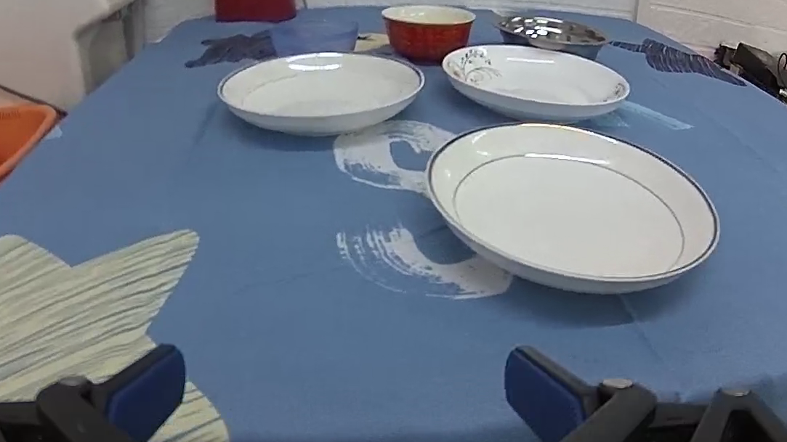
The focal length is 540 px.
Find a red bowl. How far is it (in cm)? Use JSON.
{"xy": [429, 31], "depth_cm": 55.0}
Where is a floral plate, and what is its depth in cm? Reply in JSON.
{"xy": [538, 82], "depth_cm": 52.1}
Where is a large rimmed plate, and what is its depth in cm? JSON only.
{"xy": [574, 207], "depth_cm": 31.7}
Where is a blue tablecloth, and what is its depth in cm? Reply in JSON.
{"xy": [265, 204], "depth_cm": 34.0}
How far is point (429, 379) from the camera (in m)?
0.22
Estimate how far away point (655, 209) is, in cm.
30.8
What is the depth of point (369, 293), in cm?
26.9
